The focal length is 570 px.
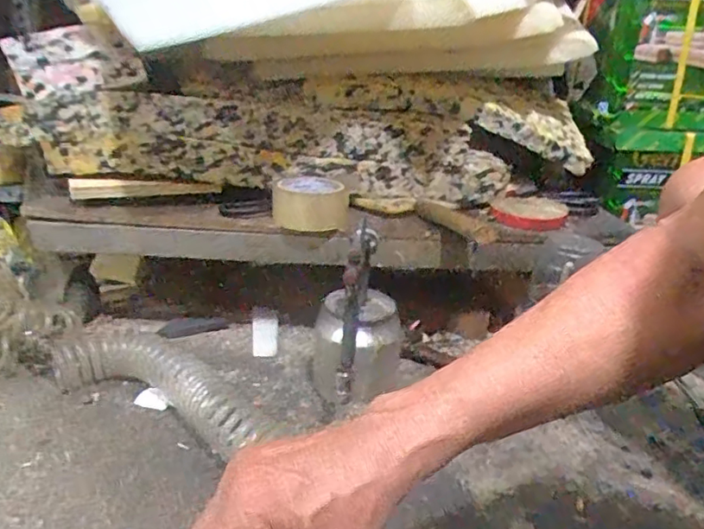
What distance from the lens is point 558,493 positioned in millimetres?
584

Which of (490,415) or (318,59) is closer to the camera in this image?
(490,415)

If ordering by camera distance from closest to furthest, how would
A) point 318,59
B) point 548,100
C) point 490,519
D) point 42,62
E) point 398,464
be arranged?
point 398,464, point 490,519, point 42,62, point 318,59, point 548,100

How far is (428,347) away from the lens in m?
0.820

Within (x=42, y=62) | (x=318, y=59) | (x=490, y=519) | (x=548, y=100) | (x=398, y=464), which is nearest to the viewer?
(x=398, y=464)

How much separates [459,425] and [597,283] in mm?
124

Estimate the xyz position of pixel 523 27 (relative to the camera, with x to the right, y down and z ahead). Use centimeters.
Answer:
(23.7, -32.6, 78.6)

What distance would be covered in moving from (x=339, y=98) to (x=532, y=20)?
0.295m

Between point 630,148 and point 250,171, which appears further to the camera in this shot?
point 630,148

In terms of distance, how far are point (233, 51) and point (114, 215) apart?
29.0cm

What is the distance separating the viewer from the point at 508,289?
0.810m

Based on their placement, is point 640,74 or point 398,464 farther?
point 640,74

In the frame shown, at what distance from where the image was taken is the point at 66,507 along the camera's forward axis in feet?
1.741

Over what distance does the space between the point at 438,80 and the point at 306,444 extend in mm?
701

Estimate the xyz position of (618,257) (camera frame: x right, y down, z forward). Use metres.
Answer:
(0.163, -0.004, 0.350)

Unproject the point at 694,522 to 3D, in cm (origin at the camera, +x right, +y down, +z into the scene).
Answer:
(33.4, 25.1, 55.7)

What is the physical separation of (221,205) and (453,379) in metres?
0.528

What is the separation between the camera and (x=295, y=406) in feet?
2.272

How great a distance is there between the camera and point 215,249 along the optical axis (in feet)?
2.446

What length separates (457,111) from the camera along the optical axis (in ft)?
2.833

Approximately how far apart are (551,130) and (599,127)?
0.515 ft

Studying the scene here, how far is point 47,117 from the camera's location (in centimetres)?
75.4

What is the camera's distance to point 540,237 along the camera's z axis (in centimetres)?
75.5
